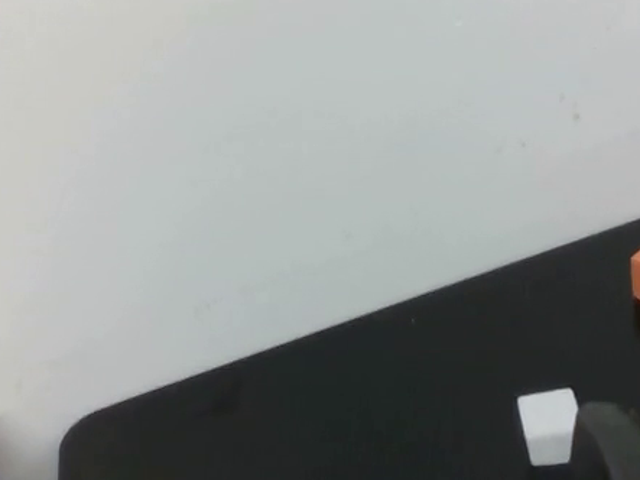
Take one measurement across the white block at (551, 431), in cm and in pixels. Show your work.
Real size: about 4.2 cm
Edge pixels: (545, 391), (557, 463)
Size in pixels = sqrt((557 - 545)^2 + (463 - 391)^2) = 73 px
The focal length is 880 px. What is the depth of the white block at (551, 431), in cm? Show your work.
Distance from the camera = focal length * real size / size in pixels = 880 * 4.2 / 73 = 50.6 cm
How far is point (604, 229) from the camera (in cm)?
71.5
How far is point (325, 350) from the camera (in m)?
0.674
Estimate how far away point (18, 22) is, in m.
0.523
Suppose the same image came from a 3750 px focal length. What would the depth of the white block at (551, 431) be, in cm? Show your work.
Distance from the camera = focal length * real size / size in pixels = 3750 * 4.2 / 73 = 215.8 cm
